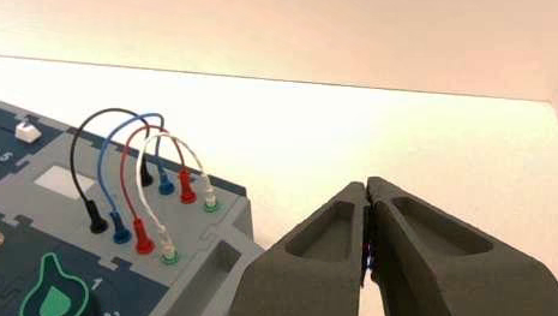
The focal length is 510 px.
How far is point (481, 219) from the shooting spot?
1.726 feet

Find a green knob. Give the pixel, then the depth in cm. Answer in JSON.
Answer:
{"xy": [57, 306], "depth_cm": 35.3}

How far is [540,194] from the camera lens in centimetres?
54.9

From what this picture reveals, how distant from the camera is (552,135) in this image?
61.8 centimetres

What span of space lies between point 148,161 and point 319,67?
30.7cm

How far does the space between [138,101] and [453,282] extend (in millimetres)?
661

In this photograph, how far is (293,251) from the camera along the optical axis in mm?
92

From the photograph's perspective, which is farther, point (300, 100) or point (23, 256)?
point (300, 100)

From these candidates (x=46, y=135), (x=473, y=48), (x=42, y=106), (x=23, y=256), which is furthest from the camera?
(x=42, y=106)

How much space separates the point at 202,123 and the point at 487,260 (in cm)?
59.1

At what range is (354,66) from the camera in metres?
0.69

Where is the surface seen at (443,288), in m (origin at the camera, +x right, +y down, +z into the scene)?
(0.025, 0.020, 0.077)

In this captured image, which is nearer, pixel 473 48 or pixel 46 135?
pixel 46 135

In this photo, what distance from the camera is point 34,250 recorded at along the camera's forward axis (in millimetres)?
415

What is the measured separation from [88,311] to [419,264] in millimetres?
317

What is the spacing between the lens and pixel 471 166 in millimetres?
585

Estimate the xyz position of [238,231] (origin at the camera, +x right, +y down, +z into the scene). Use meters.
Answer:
(-0.031, 0.057, 0.418)

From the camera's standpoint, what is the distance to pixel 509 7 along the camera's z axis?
0.59 m
